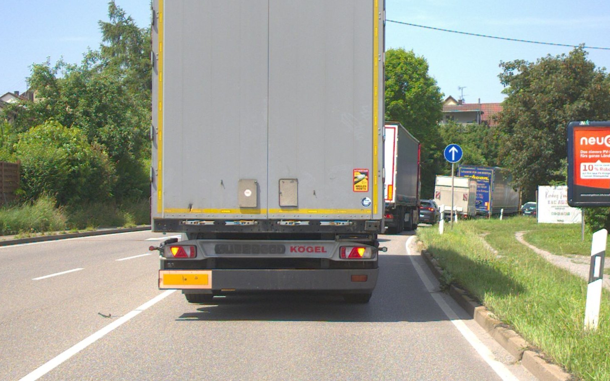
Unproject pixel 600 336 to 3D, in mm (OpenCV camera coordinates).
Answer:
(2545, 1255, 12332)

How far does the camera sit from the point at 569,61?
73.4 m

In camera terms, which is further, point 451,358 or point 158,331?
point 158,331

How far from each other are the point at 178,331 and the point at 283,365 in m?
3.19

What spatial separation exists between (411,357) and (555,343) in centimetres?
140

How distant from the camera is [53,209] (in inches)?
1655

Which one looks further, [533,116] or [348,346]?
[533,116]

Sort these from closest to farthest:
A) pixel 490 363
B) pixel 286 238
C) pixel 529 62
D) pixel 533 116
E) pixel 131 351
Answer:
pixel 490 363
pixel 131 351
pixel 286 238
pixel 533 116
pixel 529 62

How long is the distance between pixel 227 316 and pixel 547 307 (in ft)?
11.6

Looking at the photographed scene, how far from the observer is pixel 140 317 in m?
16.2

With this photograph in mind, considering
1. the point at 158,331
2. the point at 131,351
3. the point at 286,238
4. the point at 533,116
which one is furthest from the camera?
the point at 533,116

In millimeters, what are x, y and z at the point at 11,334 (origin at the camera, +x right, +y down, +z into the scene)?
(-2911, 1413, 14285)

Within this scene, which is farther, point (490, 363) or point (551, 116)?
point (551, 116)

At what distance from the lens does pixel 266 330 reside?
49.0 feet

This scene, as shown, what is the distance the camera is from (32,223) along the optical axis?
3961cm

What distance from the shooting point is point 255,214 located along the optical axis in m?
15.5

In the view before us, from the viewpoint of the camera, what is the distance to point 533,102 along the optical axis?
7122 cm

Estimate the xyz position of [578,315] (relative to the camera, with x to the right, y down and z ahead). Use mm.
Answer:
(2628, 1199, 13744)

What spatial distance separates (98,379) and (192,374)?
770 mm

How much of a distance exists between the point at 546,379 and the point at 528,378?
19 cm

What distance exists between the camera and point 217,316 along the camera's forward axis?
1584 cm

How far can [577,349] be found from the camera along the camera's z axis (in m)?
11.3

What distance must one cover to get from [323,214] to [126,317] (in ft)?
8.62
